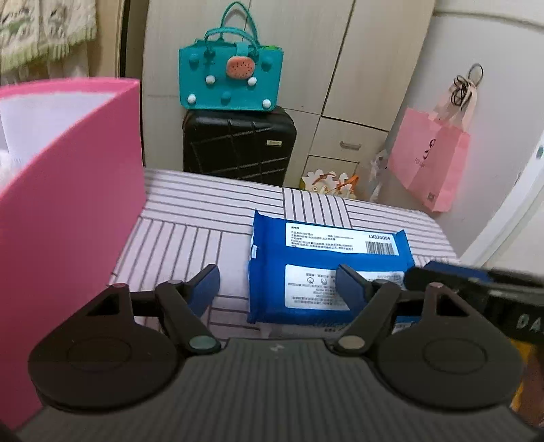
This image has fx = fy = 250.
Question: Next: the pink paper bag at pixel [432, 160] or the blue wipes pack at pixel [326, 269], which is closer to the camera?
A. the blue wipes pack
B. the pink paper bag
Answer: A

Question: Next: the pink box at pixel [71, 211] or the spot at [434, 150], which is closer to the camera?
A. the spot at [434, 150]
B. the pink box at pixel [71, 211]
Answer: B

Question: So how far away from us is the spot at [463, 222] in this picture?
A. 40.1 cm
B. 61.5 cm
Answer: B

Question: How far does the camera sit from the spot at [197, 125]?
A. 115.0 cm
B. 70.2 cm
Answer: B

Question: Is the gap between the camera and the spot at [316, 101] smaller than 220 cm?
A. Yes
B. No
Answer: A

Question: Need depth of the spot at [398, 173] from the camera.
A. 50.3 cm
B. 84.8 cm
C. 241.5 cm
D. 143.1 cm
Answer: B

